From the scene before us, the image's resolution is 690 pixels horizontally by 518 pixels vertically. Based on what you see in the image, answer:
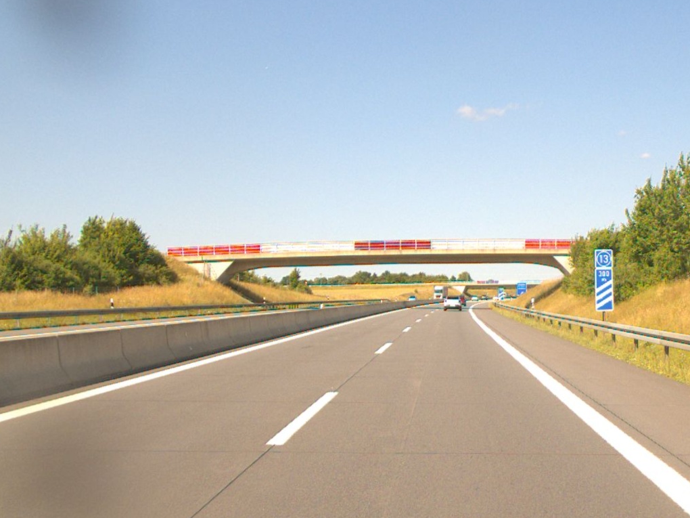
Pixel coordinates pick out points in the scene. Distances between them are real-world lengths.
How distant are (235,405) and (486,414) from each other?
3.50m

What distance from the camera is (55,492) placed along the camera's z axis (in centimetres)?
867

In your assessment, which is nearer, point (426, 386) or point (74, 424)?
point (74, 424)

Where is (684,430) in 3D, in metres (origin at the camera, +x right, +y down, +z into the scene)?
(3.87, 1.87, 12.12)

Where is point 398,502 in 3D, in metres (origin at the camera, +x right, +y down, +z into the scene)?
(0.40, 1.71, 8.02)

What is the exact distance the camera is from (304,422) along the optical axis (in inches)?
523

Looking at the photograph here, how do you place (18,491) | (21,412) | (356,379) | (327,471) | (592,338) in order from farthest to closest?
1. (592,338)
2. (356,379)
3. (21,412)
4. (327,471)
5. (18,491)

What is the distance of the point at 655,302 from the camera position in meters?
51.3

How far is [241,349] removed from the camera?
29819 millimetres

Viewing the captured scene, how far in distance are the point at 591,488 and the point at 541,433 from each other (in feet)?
10.9

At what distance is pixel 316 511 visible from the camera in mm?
7718

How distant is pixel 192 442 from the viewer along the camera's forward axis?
37.2ft

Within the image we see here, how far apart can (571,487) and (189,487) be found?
304 centimetres

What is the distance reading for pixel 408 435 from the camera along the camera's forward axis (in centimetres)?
1195

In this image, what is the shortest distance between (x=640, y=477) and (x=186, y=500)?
3.77 meters

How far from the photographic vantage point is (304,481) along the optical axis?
29.6 ft

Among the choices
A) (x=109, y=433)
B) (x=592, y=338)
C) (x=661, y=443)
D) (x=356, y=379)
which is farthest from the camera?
(x=592, y=338)

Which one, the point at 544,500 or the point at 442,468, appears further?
the point at 442,468

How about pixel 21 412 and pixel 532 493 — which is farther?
pixel 21 412

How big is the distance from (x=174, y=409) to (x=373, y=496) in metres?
6.81

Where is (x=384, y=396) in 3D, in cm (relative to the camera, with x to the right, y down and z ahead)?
(59, 196, 1636)

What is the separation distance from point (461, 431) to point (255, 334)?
2424 centimetres

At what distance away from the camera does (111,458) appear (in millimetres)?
10353
